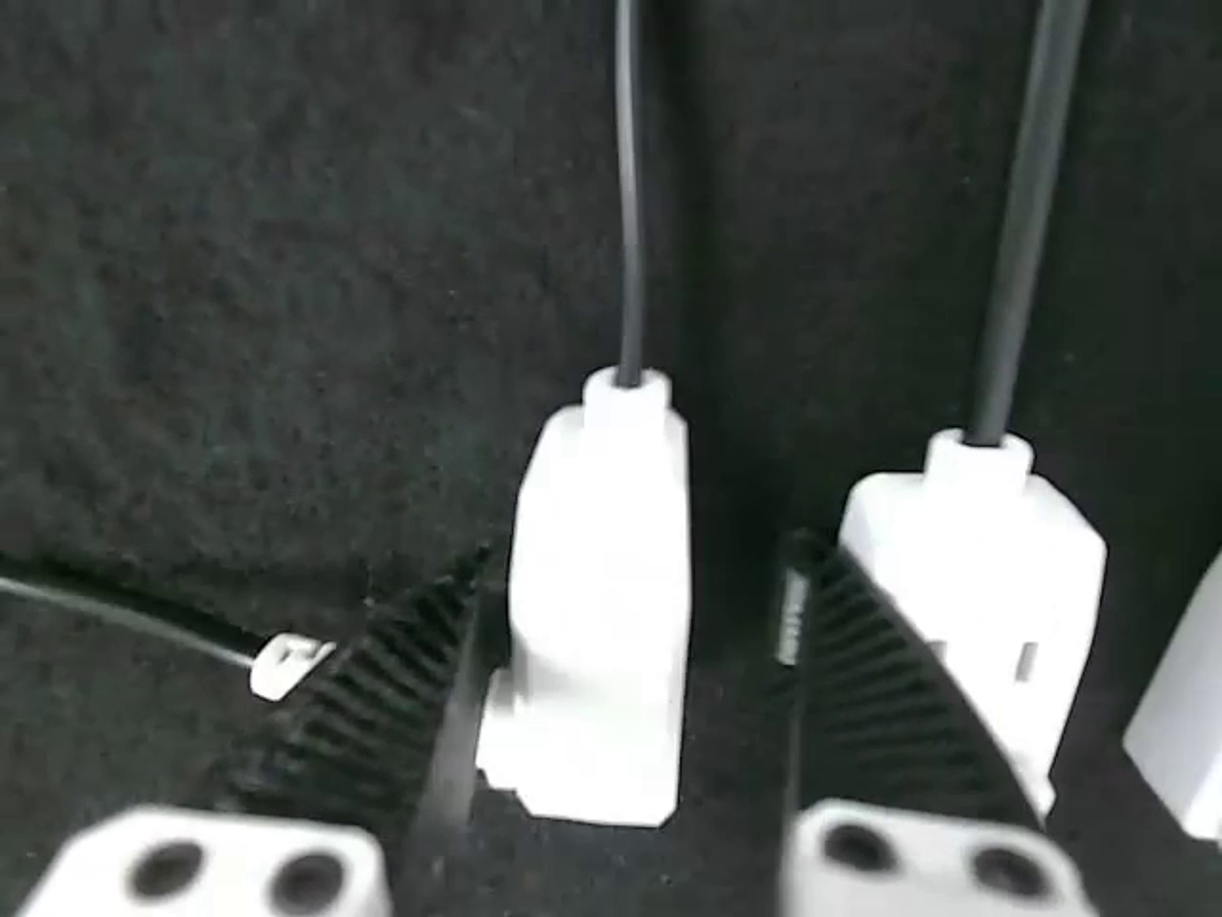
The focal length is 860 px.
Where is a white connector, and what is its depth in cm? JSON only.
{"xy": [583, 721], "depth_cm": 10.8}
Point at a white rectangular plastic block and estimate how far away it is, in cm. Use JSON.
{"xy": [1173, 740], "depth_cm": 13.2}
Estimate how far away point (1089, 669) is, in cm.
13.9
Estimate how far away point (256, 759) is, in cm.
8.8
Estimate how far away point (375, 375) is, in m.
0.117
